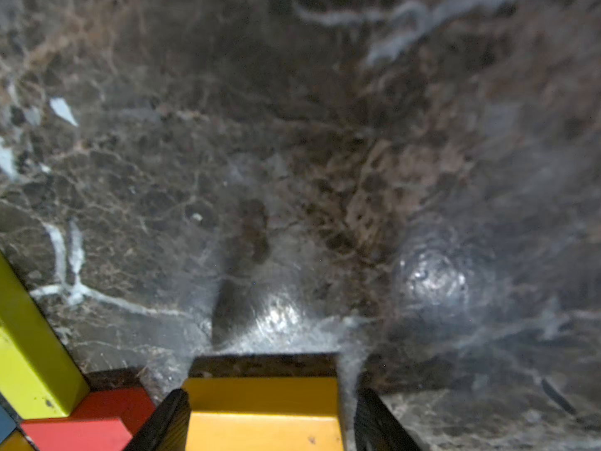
Report the depth value at the spot at (430, 410).
96 mm.
How far back from the lens is the spot at (15, 128)?
77 mm.
The spot at (127, 405) is how far from the spot at (465, 284)?
127 mm.
Do you think the spot at (278, 202) or the spot at (127, 405) is closer to the camera?
The spot at (278, 202).
From the camera's point of view, is the spot at (92, 225) more than 70 mm away?
Yes.
Where along the depth axis is the spot at (323, 191), counting from the camera?
74 mm.
